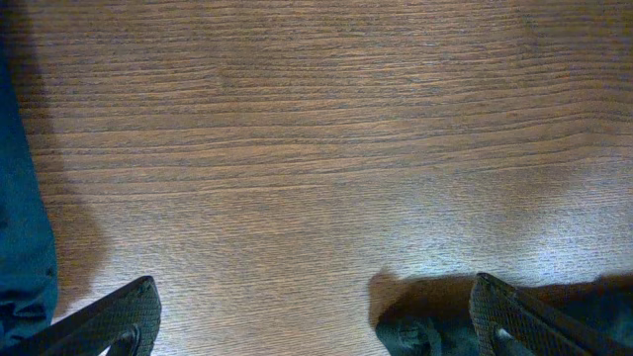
The picture puts the navy garment seen at x=27, y=242 at a depth of 146 mm.
Centering the tool tip on the navy garment seen at x=27, y=242 calls for a sideways translation of 133 mm left.
